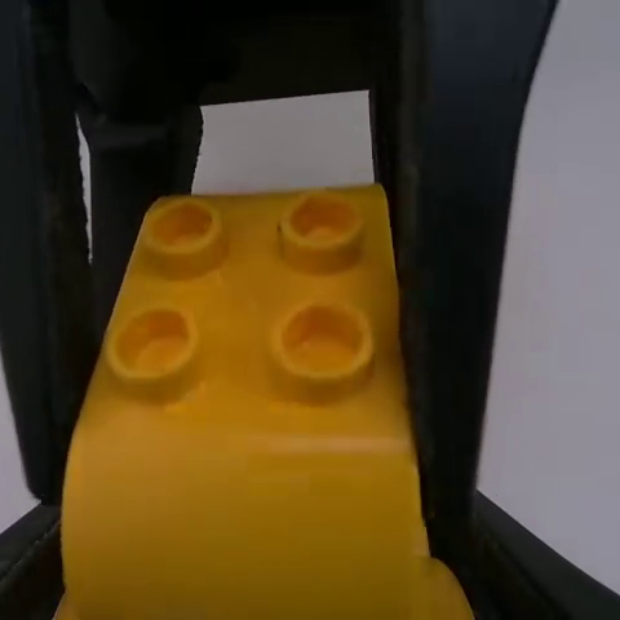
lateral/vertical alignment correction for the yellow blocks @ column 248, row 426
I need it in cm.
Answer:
Left by 0 cm; up by 4 cm
